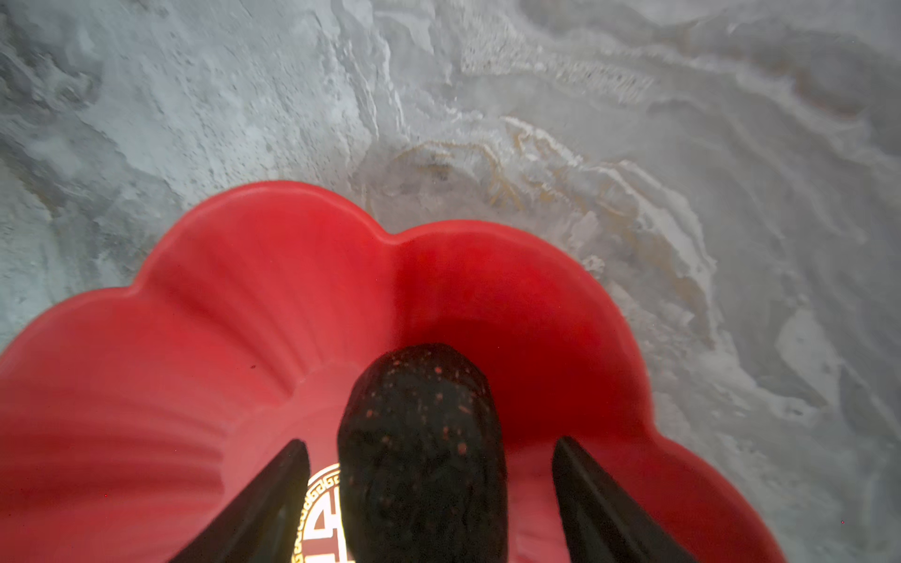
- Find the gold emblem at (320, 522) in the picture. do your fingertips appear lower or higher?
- Higher.
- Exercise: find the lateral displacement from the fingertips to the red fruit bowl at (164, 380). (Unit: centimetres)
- 10.4 centimetres left.
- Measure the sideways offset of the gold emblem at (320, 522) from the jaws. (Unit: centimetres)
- 4.5 centimetres left.
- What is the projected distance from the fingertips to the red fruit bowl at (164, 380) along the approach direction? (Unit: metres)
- About 0.034 metres.
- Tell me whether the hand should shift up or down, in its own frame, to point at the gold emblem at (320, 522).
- Down.
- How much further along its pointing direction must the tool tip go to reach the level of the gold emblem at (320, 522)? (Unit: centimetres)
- About 1.4 centimetres.
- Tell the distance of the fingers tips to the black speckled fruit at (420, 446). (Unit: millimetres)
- About 15 millimetres.
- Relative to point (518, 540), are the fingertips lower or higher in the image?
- Higher.
